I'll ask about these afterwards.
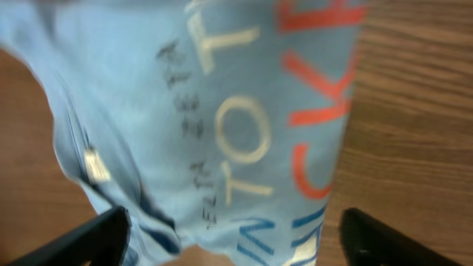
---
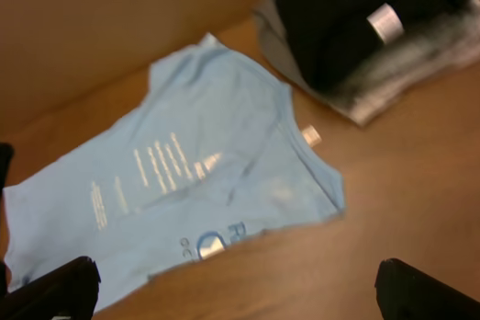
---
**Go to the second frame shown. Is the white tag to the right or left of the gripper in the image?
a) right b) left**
a

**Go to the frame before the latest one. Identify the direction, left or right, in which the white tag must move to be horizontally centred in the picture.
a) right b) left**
a

